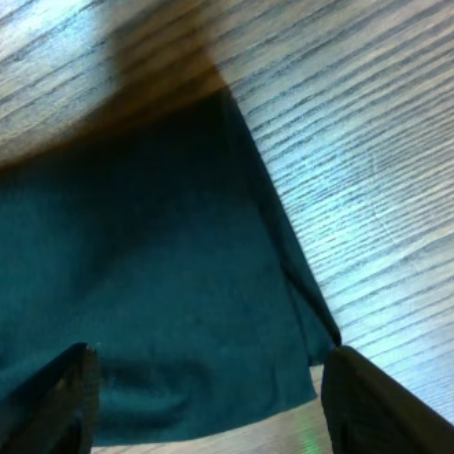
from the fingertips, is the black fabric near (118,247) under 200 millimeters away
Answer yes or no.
yes
